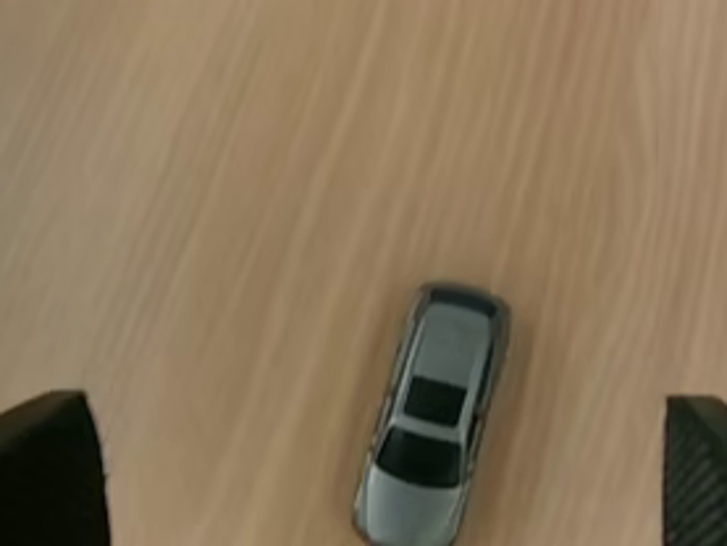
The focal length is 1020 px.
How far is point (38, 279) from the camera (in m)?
0.265
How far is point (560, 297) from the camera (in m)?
0.278
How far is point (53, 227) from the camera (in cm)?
27.0
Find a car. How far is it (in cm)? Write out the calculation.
Position in the image: (429, 434)
Edge pixels: (382, 407), (481, 434)
Apparent size = sqrt((481 - 382)**2 + (434 - 407)**2) = 103 px
Actual size ~ 2.5 cm
Distance from the camera = focal length * actual size / apparent size = 1020 * 2.5 / 103 = 24.8 cm
